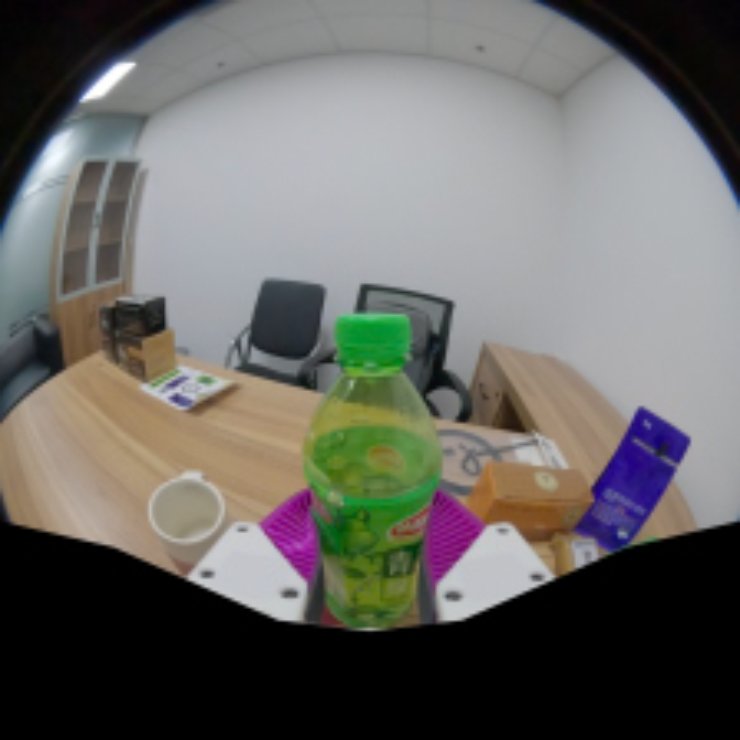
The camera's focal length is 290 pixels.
farther from camera: the orange packet at x=530, y=497 or the green bottle at x=371, y=464? Tell me briefly. -> Looks like the orange packet.
Checking: how far is the white cup at x=186, y=510 from my camera right now in mm? Tell me briefly. -> Estimated at 203 mm.
How much distance separates the camera from the point at x=447, y=556 in mm? Answer in a sentence. -> That's 78 mm.
Which object, the point at x=160, y=374 or the point at x=553, y=275, has more distance to the camera? Answer in a sentence. -> The point at x=553, y=275 lies farther out.
